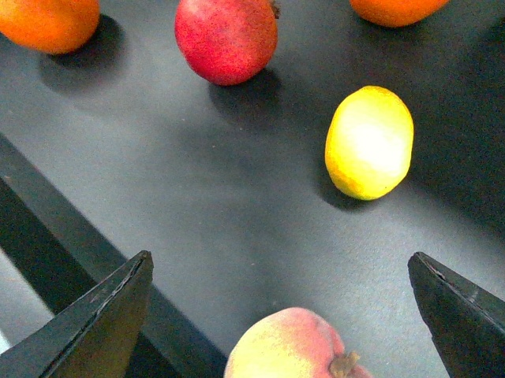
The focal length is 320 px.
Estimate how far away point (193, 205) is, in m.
0.246
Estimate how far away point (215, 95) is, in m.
0.281
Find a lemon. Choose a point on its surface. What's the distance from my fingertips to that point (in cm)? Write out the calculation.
Where the fingertips would meet: pixel (277, 263), depth ≈ 10.0 cm
Lemon: pixel (371, 133), depth ≈ 19.1 cm
Forward = object depth − fingertip depth = 19.1 − 10.0 = 9.1 cm
Right of the fingertips ≈ 6.4 cm
Down from the fingertips ≈ -5.9 cm
Total distance = √(forward² + right² + down²) = √(9.1² + 6.4² + (-5.9)²) = 12.6 cm
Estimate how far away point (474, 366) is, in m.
0.074
